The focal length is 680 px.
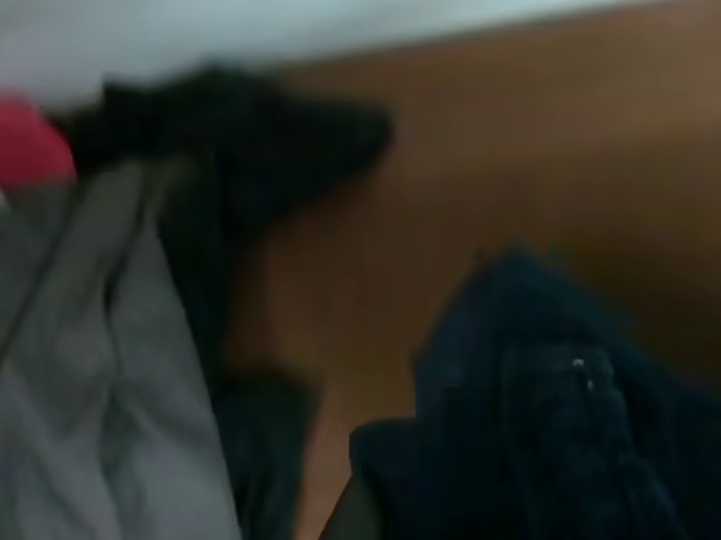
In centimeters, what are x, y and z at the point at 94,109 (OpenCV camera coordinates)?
(-25.9, -15.9, 67.7)

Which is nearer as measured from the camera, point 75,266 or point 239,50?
point 75,266

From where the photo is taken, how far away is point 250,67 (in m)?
0.658

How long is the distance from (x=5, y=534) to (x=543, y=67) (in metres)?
0.544

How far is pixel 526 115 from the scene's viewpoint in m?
0.586

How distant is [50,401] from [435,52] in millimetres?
433

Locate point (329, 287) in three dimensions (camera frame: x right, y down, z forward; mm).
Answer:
(-25, 14, 569)

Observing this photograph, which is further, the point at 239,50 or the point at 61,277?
the point at 239,50

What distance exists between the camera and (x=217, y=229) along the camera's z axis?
0.546 meters

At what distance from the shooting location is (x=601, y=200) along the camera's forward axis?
0.545 m

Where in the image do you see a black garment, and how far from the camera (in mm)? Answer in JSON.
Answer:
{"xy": [237, 142], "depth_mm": 577}

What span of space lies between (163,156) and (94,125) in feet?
0.360

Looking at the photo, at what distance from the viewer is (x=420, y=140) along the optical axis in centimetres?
59.9

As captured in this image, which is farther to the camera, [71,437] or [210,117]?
[210,117]

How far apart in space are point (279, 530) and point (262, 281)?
0.198 meters

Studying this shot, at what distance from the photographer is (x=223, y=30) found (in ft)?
2.001

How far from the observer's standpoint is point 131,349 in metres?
0.494

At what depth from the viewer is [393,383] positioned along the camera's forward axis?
0.531 m

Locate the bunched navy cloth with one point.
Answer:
[686, 464]
